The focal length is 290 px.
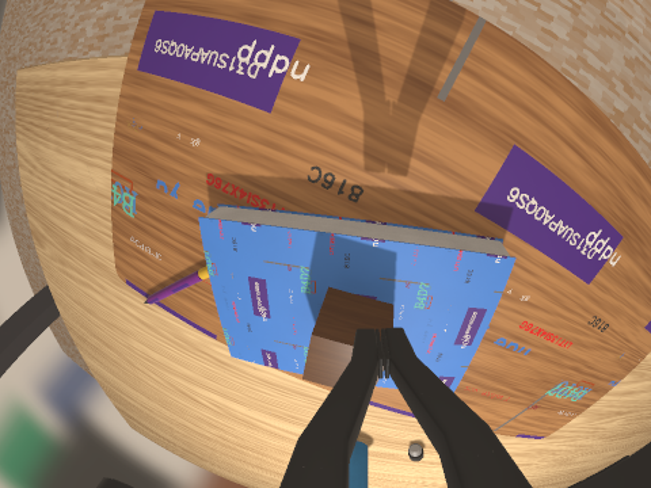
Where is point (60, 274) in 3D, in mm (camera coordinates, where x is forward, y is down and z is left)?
(351, 52, 467)

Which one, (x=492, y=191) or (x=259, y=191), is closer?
(x=492, y=191)

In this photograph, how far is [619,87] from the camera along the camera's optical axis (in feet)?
1.97

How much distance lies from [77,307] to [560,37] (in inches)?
63.76

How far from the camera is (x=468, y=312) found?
0.564 feet

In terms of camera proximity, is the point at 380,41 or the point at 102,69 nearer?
the point at 380,41

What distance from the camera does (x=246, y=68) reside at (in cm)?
15.8

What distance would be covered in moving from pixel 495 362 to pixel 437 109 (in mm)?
229

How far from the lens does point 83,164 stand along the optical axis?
0.23m

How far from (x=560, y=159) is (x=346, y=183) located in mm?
146

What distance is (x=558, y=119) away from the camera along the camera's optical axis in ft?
0.41

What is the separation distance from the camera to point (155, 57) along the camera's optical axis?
0.16 meters

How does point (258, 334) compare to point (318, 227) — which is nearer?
point (318, 227)

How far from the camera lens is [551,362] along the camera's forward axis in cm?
21.0

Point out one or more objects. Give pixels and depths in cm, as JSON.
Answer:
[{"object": "cube", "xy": [341, 332], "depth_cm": 15.2}, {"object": "plug", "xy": [415, 452], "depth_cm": 30.2}, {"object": "book", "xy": [354, 256], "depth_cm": 17.2}, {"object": "pen", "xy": [178, 285], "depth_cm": 24.9}]

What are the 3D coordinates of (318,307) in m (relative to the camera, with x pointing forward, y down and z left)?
(0.196, 0.044, 0.006)

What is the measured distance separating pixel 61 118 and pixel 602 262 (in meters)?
0.56

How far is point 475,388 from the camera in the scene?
9.60 inches
